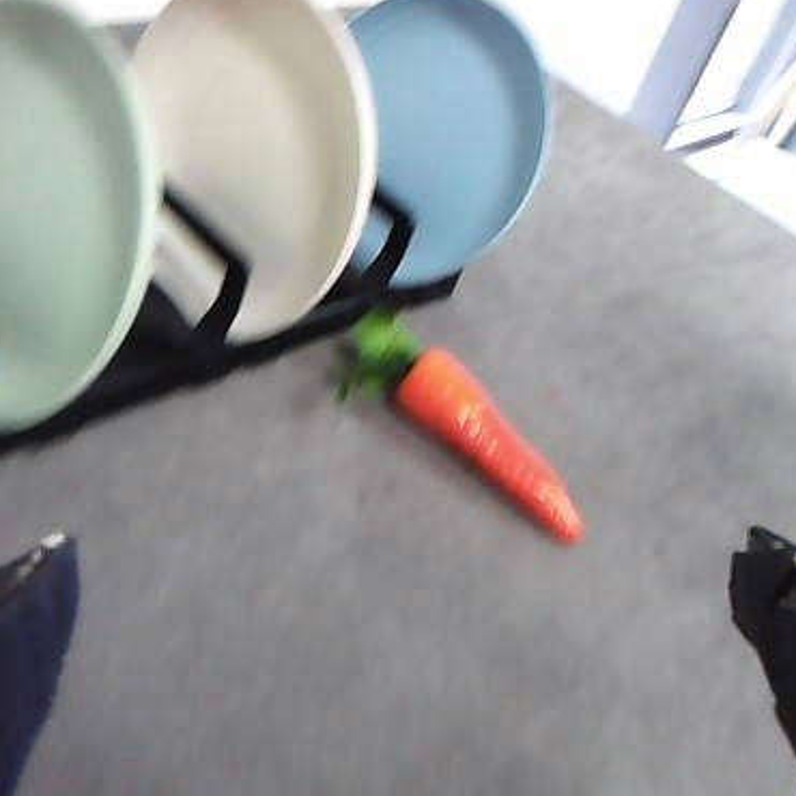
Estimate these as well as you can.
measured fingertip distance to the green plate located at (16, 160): 17 inches
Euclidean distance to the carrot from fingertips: 17 inches
